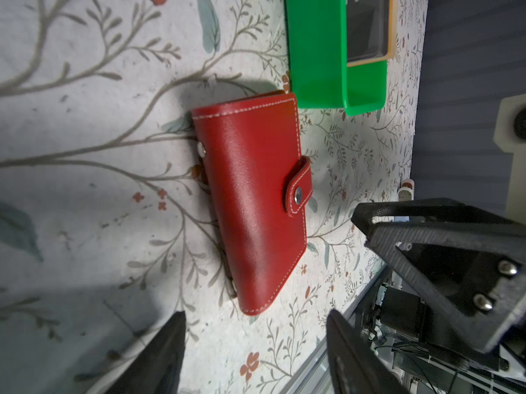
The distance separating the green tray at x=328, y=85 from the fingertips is 128mm.
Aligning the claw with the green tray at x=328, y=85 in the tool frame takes 46mm to the right and 84mm up.
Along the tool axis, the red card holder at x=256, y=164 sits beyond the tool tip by 38mm.
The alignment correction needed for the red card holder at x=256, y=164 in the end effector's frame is 2mm to the right and 54mm up.
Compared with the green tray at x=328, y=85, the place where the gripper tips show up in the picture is lower.
